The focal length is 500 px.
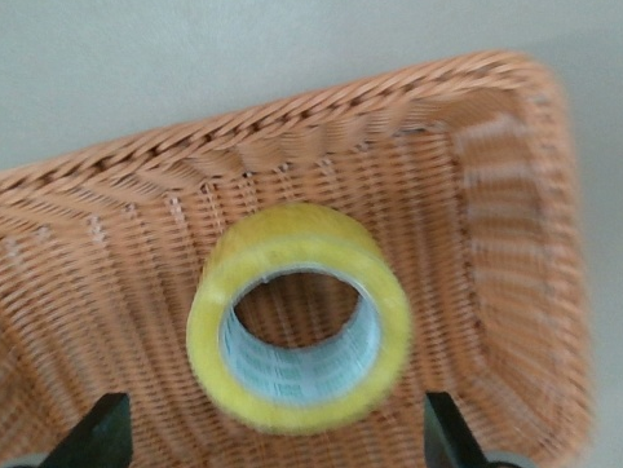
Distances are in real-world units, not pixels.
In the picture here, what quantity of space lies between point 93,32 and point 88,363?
0.615 feet

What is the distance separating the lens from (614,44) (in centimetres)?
27.6

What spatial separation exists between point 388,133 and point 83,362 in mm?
221

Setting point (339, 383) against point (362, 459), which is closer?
point (339, 383)

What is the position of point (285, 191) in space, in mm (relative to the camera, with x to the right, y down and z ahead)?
(-15, -23, 277)

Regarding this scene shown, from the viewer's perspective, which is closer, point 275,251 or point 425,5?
point 275,251

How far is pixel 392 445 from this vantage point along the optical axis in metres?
0.31

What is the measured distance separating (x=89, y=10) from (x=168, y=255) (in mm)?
133

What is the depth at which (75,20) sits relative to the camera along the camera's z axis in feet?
0.81

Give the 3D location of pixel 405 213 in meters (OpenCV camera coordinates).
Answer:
(0.054, -0.012, 0.290)

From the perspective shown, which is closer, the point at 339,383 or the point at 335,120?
the point at 335,120

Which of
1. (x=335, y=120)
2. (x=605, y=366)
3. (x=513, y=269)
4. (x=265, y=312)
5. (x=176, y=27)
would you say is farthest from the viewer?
(x=605, y=366)

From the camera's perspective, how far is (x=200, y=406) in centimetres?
31.9

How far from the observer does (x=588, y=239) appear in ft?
1.03

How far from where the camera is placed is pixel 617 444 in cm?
37.0

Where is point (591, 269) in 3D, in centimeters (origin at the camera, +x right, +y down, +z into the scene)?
(18.0, 2.3, 32.2)

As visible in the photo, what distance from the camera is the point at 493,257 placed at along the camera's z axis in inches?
11.43

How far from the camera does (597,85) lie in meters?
0.28

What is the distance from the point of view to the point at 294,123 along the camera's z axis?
8.27 inches

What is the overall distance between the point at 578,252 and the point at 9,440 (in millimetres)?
322

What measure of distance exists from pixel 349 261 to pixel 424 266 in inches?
3.67

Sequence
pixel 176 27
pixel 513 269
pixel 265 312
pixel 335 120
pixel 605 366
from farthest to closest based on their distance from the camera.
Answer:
pixel 605 366 → pixel 265 312 → pixel 513 269 → pixel 176 27 → pixel 335 120

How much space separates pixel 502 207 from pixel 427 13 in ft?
0.36
